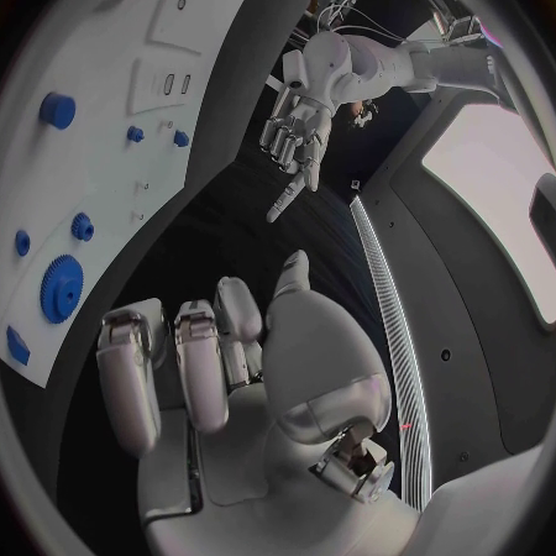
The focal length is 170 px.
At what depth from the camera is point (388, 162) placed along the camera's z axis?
2.385m

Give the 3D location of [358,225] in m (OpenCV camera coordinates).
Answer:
(1.346, -0.709, 2.516)

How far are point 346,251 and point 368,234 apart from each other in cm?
90.4

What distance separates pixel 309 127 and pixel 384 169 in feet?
10.501

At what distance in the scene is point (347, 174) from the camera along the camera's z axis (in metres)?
2.741

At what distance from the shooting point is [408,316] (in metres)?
1.202

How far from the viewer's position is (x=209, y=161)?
0.421 metres

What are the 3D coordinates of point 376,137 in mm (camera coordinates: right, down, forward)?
(1749, -2031, 2259)

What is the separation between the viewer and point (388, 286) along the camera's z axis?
152.6cm

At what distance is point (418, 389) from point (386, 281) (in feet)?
3.250

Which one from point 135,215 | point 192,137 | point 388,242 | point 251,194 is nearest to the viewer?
point 135,215

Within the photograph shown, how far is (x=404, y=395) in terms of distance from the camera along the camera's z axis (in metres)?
0.882

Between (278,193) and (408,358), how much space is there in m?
1.581

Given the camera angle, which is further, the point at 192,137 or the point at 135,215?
the point at 192,137

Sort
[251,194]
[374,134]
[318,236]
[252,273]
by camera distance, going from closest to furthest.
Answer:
1. [252,273]
2. [251,194]
3. [318,236]
4. [374,134]

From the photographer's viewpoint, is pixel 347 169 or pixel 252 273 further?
pixel 347 169

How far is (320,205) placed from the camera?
6.203 feet

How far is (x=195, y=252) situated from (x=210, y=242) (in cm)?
9.2

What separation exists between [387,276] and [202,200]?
72.21 inches

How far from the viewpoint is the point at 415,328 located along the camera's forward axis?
109.5cm

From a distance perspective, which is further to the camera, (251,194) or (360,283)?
(360,283)

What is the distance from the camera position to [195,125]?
0.837ft

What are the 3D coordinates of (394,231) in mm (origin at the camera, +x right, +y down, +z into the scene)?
(1497, -488, 1784)
